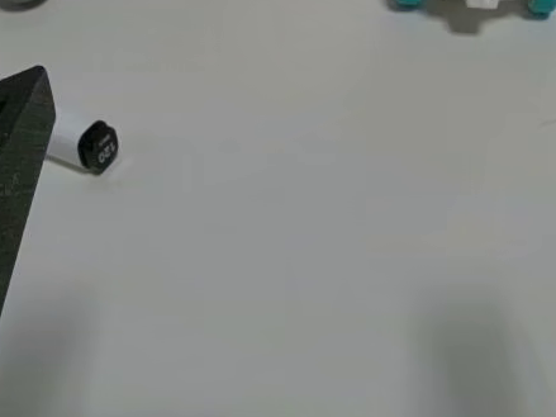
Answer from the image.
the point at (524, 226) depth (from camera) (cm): 22.1
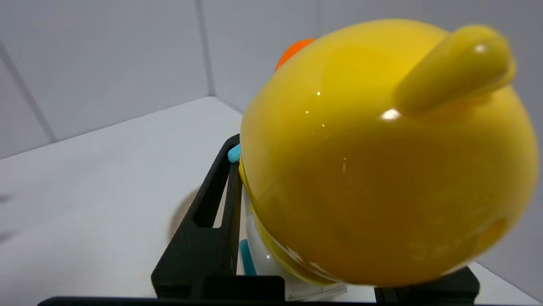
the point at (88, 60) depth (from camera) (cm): 60.8
